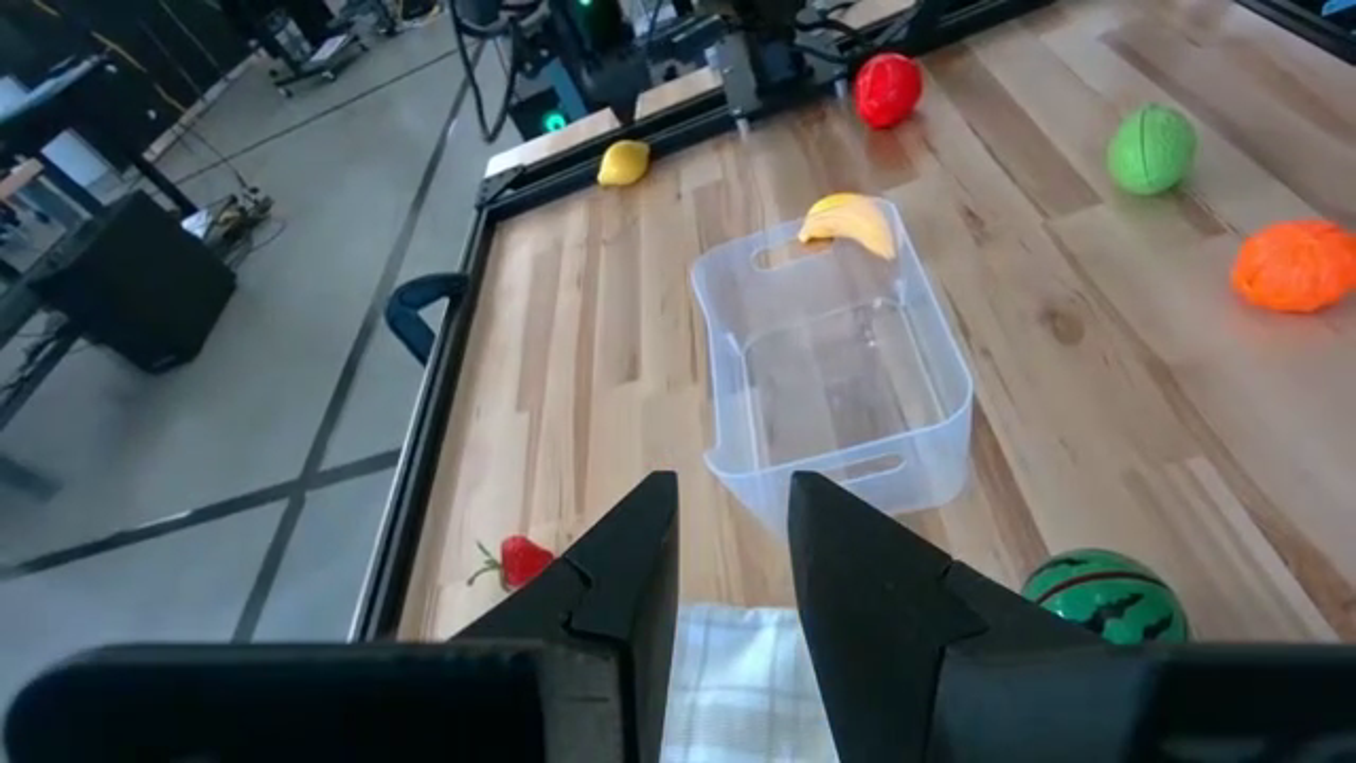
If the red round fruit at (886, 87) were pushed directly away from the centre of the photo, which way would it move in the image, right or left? right
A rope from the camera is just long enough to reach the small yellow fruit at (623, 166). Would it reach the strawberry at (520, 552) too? yes
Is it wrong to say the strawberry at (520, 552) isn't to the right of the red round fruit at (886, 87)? no
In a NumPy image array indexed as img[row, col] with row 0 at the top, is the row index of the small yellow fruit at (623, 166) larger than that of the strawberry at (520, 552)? no
